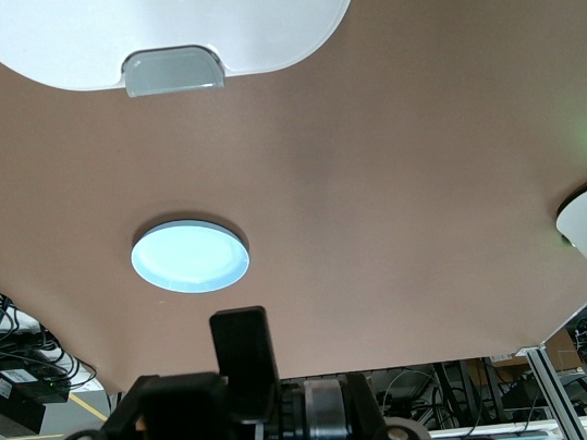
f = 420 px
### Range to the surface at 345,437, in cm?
Estimated at 12.4 cm.

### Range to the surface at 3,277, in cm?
Estimated at 68.3 cm.

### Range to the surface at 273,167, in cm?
Estimated at 55.6 cm.

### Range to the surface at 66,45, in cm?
Estimated at 25.6 cm.

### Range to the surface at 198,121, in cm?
Estimated at 49.0 cm.

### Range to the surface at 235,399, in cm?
Estimated at 14.4 cm.

